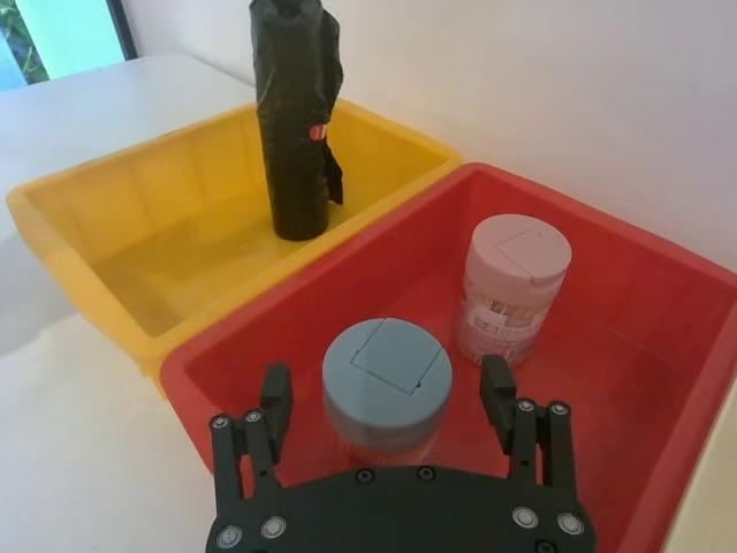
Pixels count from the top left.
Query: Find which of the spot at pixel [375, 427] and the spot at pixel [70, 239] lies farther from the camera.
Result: The spot at pixel [70, 239], by depth.
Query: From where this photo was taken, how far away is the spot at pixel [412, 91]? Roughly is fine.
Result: Its depth is about 16 in.
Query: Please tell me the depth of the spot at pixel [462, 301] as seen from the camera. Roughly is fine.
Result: Roughly 10 in from the viewpoint.
